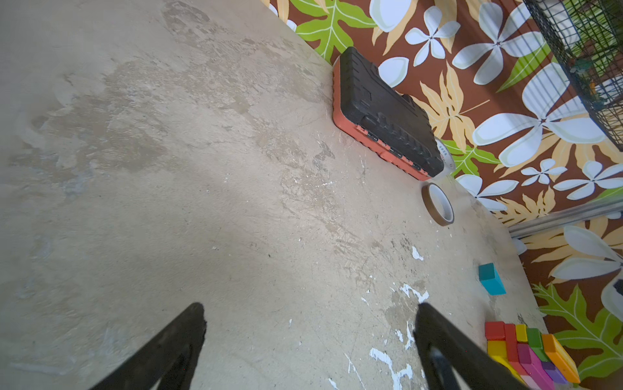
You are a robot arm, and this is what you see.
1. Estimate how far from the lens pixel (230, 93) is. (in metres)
about 0.284 m
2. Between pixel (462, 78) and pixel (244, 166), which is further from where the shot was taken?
pixel (462, 78)
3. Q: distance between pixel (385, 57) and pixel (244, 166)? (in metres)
about 0.436 m
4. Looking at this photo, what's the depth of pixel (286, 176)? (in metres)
about 0.280 m
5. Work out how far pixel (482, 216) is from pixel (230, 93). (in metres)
about 0.746 m
